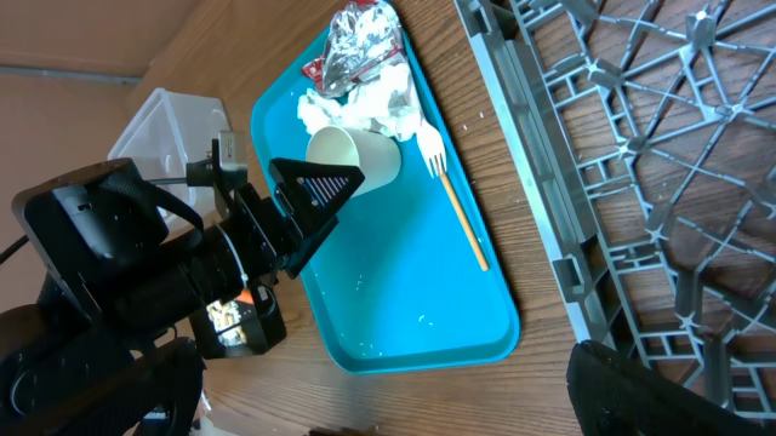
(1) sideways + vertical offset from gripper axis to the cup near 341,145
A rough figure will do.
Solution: 46 mm left, 30 mm down
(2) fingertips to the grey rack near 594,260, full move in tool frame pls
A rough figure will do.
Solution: 160 mm right, 85 mm down, 188 mm forward
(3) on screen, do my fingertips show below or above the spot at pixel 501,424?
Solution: above
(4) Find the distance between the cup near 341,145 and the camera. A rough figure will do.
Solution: 401 mm
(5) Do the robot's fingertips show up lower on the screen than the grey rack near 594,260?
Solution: yes
